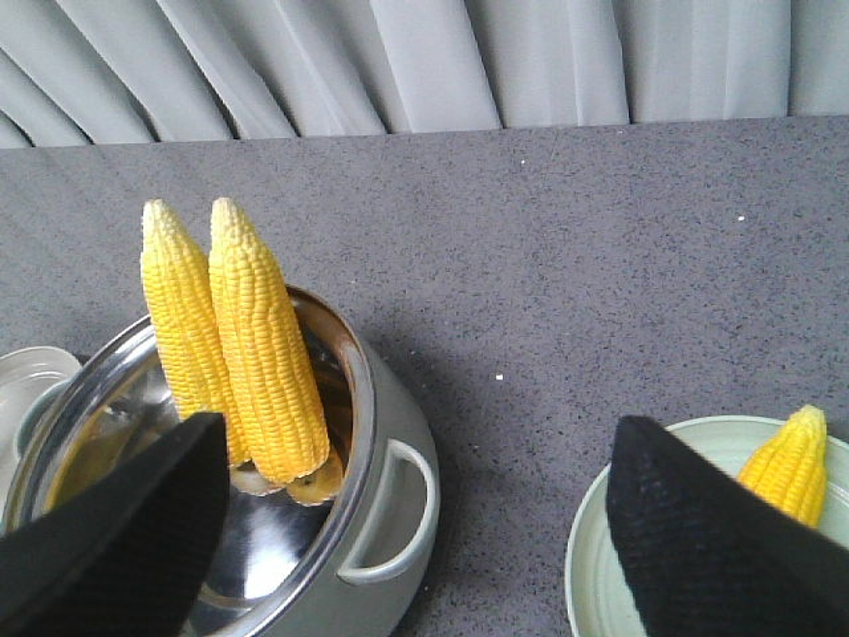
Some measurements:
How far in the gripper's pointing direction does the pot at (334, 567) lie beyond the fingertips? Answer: around 0.149 metres
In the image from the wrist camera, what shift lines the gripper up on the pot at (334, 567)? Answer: left 0.042 metres, down 0.162 metres
